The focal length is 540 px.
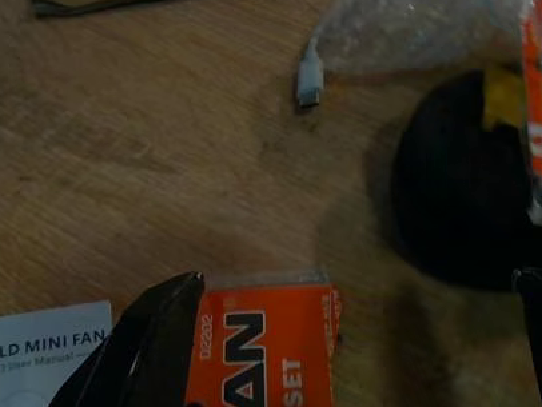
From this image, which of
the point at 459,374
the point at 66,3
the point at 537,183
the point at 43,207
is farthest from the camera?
the point at 66,3

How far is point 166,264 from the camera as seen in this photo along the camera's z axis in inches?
6.40

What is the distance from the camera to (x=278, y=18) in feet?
0.757

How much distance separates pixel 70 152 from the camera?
191 millimetres

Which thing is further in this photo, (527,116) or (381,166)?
(381,166)

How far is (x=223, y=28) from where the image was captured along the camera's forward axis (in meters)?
0.228

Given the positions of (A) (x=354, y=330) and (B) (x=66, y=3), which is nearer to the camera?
(A) (x=354, y=330)

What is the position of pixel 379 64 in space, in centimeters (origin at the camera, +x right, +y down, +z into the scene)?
(3.8, -4.9, 18.9)

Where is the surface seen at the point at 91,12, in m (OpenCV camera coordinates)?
(-0.075, -0.081, 0.239)

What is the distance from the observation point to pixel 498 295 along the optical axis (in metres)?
0.149

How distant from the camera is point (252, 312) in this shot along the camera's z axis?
144 millimetres

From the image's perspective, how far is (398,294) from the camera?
152mm

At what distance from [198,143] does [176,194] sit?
0.073 ft

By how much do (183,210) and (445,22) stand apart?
10.1 cm

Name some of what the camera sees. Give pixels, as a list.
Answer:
- white cable (310,78)

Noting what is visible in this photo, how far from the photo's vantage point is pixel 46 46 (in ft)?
0.742

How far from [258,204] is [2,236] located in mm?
78

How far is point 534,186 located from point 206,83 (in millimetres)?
135
